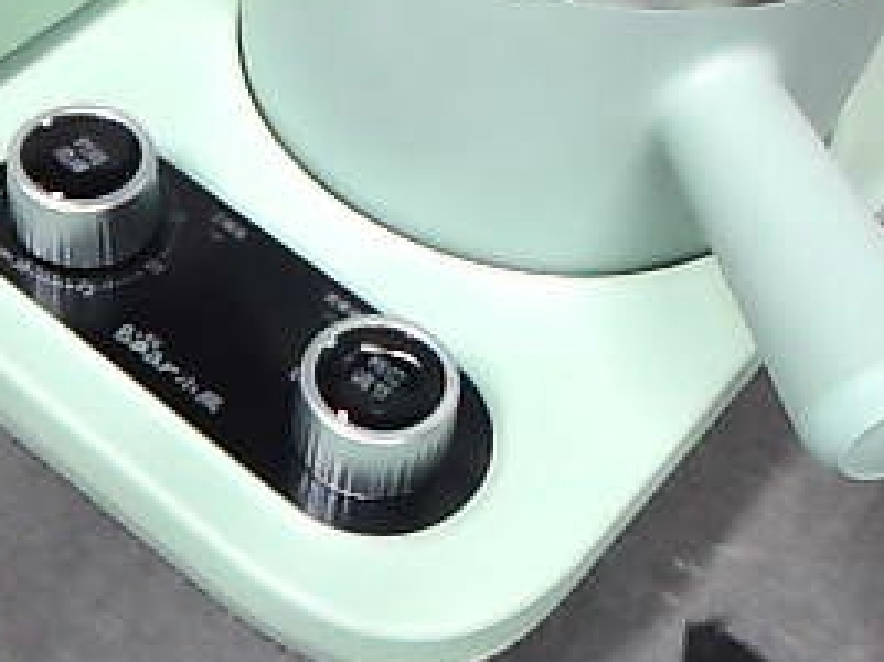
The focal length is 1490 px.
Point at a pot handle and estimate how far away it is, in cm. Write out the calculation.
Location: (872, 375)
Edge pixels: (743, 311), (878, 221)
Apparent span = sqrt((878 - 743)**2 + (311 - 221)**2) = 162 px
Physical span ~ 2.9 cm
Depth = focal length * physical span / apparent span = 1490 * 2.9 / 162 = 26.7 cm
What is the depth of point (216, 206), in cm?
34.8
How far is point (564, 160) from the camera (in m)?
0.313
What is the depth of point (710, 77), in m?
0.293
